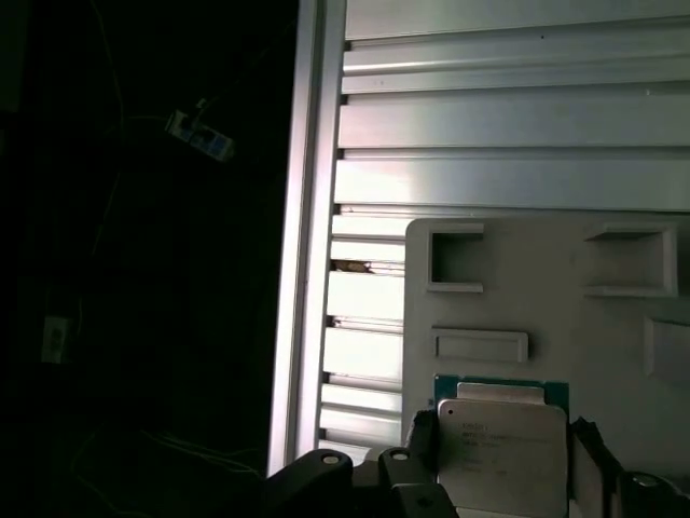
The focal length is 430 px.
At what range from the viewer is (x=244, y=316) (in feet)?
3.610

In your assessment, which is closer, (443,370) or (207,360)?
(443,370)

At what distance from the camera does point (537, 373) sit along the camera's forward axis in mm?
245

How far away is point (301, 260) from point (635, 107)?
0.222 metres

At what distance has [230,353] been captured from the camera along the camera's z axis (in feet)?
3.622

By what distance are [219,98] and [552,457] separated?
3.883 feet

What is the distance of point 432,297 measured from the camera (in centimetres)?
26.1

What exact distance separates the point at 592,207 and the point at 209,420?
42.52 inches

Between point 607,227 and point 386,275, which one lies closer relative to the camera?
point 607,227

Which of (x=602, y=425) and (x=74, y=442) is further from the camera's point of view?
(x=74, y=442)

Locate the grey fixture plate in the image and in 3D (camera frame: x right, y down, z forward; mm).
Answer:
(604, 325), at (147, 33, 240)

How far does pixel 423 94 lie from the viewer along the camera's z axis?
10.94 inches

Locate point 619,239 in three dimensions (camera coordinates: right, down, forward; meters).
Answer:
(0.151, -0.015, 0.233)

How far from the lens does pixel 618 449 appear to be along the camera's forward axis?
23.8cm

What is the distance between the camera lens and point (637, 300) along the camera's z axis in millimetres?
237

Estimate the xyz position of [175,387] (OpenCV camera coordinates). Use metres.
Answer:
(-0.448, 0.321, 1.133)

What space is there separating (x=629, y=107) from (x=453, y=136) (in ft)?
0.333

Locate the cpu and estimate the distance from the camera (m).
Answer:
(501, 451), 0.147 m

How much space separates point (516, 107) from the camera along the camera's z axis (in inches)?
10.40
